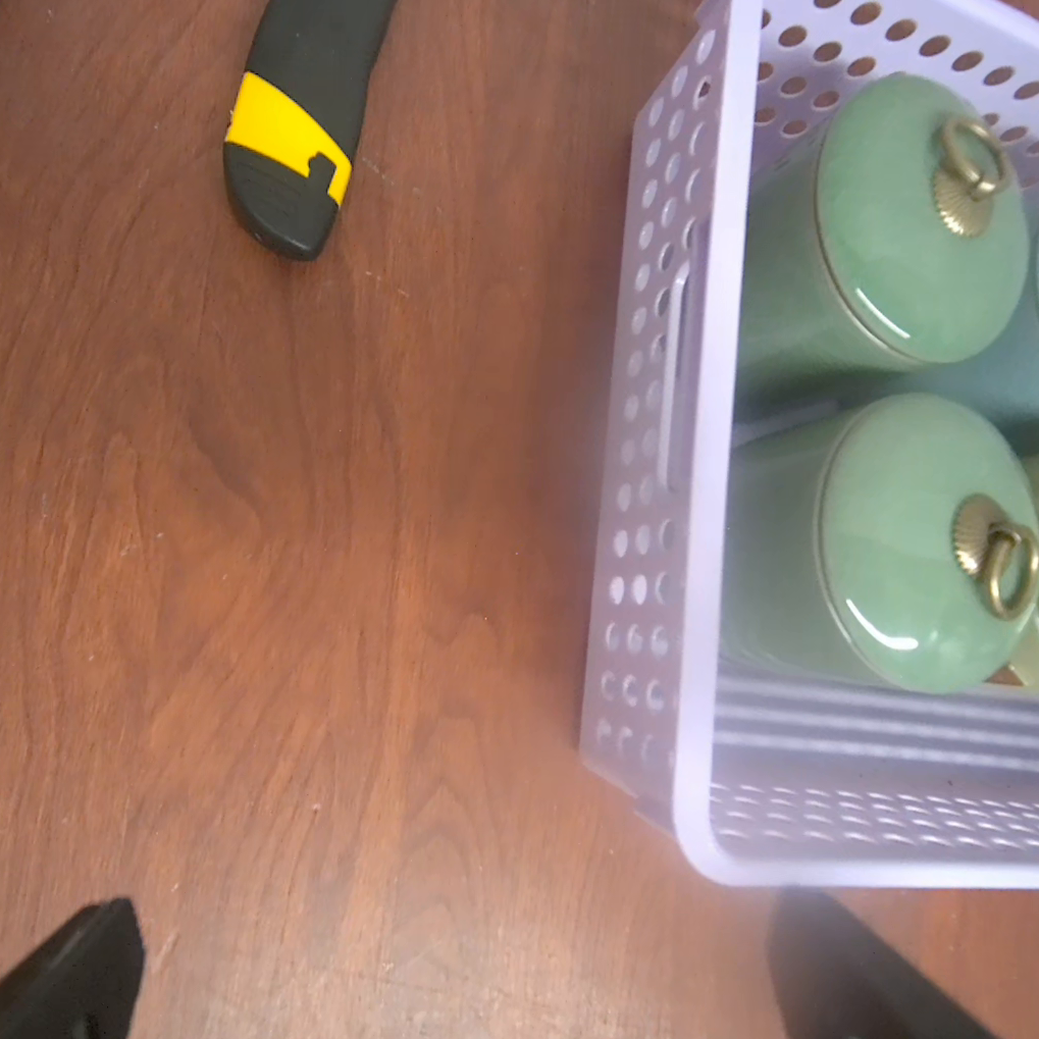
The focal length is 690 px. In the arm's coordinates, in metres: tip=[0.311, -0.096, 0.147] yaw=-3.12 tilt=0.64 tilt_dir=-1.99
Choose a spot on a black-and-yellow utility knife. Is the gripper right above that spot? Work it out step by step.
Black-and-yellow utility knife: at (323, 27)
Going straight down, the gripper lands at: (339, 736)
Error right in the image: about -0.011 m
Error up in the image: about 0.211 m
Image right, in the arm's axes = (cos(yaw), sin(yaw)) = (cos(-3.12), sin(-3.12)) = (-1.000, -0.022)
Image up, in the arm's axes = (-sin(yaw), cos(yaw)) = (0.022, -1.000)
Move = error right * image right + error up * image up = -0.011 * (-1.000, -0.022) + 0.211 * (0.022, -1.000) = (0.016, -0.211) m
Target = tip + move = (0.311, -0.096) + (0.016, -0.211) = (0.327, -0.307) m
Length of the move = sqrt(0.016^2 + (-0.211)^2) = 0.212 m
Lined up (within 0.02 m)? 0.212 >= 0.02, so no
